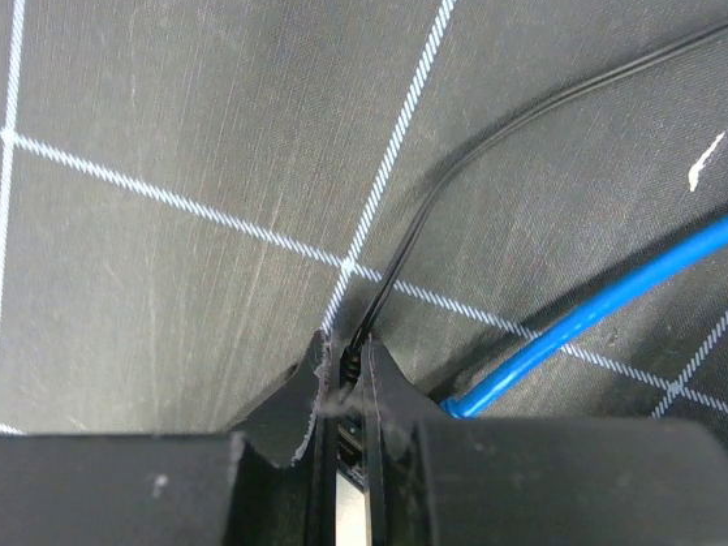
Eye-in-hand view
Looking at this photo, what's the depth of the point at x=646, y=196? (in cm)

around 13.2 cm

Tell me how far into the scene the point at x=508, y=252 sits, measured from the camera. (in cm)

around 14.2 cm

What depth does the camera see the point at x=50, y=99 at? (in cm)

around 14.1 cm

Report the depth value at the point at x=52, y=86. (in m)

around 0.139 m

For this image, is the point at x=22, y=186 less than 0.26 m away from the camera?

yes

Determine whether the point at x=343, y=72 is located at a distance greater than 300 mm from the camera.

no

